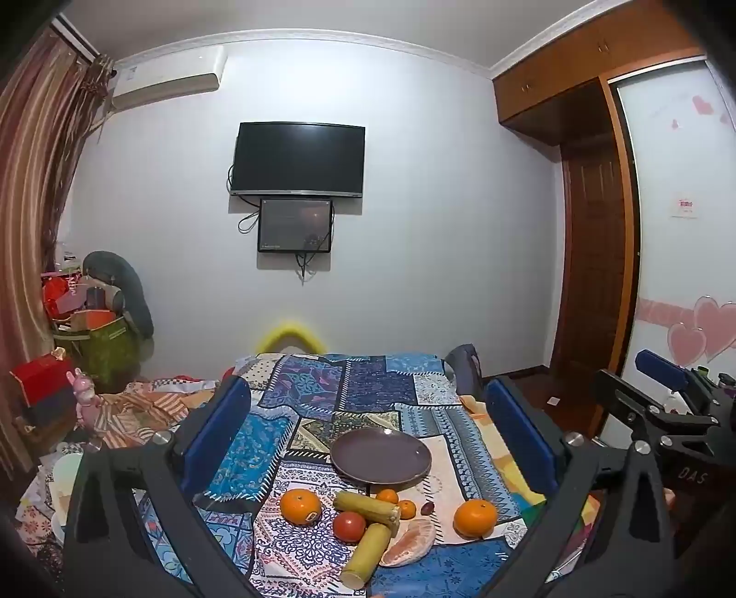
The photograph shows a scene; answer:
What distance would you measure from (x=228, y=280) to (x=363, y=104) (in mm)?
1343

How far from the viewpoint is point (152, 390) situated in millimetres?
803

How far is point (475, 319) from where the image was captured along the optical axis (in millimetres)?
1870

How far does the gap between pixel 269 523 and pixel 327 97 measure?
1921mm

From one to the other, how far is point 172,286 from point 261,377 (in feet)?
3.599

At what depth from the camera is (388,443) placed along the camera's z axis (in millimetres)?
541

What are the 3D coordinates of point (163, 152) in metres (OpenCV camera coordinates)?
(-1.252, -0.878, 1.217)

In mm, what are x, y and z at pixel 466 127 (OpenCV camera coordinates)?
(685, -1198, 1652)

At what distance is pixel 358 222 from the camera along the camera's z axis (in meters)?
1.580

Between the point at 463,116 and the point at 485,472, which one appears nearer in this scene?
the point at 485,472

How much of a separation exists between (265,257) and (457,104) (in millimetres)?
1680

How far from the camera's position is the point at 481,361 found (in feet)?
6.390

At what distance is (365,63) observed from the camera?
141.9 centimetres

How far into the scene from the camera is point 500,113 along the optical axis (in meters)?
1.663

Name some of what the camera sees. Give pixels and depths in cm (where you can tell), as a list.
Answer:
- peeled pomelo segment (408, 543)
- tomato (348, 526): 29.0 cm
- dark grape (428, 507): 35.0 cm
- wall television (298, 159): 137.8 cm
- patchwork cloth (368, 396): 75.4 cm
- brown plate (381, 457): 49.5 cm

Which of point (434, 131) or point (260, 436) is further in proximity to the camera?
point (434, 131)

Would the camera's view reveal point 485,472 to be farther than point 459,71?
No

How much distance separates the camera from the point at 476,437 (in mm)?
546
